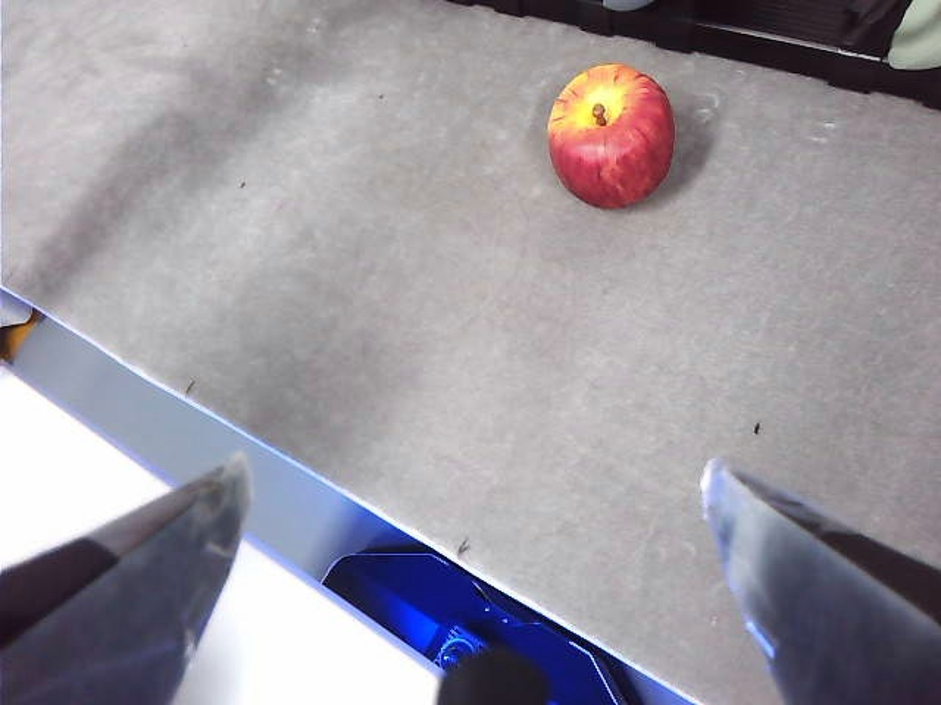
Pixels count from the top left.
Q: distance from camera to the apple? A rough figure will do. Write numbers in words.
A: three hundred forty-seven millimetres
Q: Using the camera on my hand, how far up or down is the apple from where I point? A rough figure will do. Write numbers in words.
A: up fifty-two millimetres
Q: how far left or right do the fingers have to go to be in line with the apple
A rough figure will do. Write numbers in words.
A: right sixty-eight millimetres
